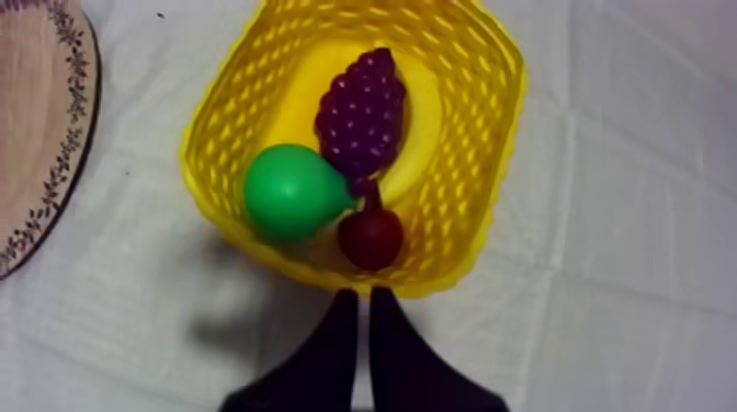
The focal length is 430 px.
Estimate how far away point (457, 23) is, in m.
0.288
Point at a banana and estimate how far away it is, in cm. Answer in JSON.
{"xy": [426, 142], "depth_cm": 31.5}
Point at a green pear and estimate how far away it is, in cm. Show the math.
Position in the image: (292, 192)
Endpoints: (248, 220), (328, 164)
Span in the image = √((328 - 248)² + (220 - 164)²) = 98 px
Actual span ≈ 6.5 cm
Depth = focal length × actual span / span in the image = 430 × 6.5 / 98 = 28.5 cm
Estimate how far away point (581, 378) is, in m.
0.347
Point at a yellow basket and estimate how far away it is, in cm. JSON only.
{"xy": [484, 67], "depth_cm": 29.9}
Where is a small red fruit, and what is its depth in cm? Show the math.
Position in the image: (371, 236)
Endpoints: (348, 260), (395, 214)
Span in the image = √((395 - 348)² + (260 - 214)²) = 66 px
Actual span ≈ 4.5 cm
Depth = focal length × actual span / span in the image = 430 × 4.5 / 66 = 29.3 cm
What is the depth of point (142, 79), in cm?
30.2
